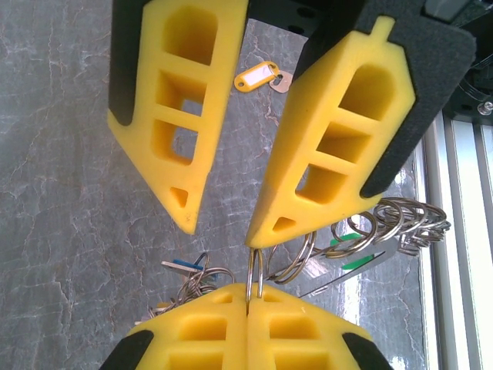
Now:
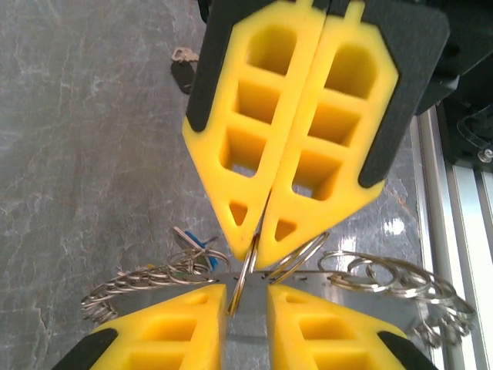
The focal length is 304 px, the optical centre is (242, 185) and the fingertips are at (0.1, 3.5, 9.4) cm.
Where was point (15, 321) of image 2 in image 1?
[39, 294]
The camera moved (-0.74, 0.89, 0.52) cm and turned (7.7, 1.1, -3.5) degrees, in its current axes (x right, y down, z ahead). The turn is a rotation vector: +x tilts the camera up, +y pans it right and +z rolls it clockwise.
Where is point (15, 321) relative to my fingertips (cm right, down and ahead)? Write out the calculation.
In image 1: (39, 294)
Lens distortion: small
Corrected for the turn = (39, 294) rotated by (-7.7, -1.1, 3.5) degrees = (10, 331)
Parallax in y = 331 − 321 = 10 px
Pixels from centre = 331 − 185 = 146 px
Depth = (focal length × move down − pixels from centre × move ahead) ÷ parallax = (304 × 0.89 − 146 × 0.52) ÷ 10 = (270.56 − 75.92) ÷ 10 = 194.64 ÷ 10 = 19.5 cm
Right of the camera ≈ -14.7 cm
Down from the camera ≈ 8.8 cm
Offset = (right, down, depth) − fingertips = (-14.7, 8.8, 19.5) − (0.1, 3.5, 9.4) = (-14.8, 5.3, 10.1) cm
If I closed now, would that point be between the fingertips? no
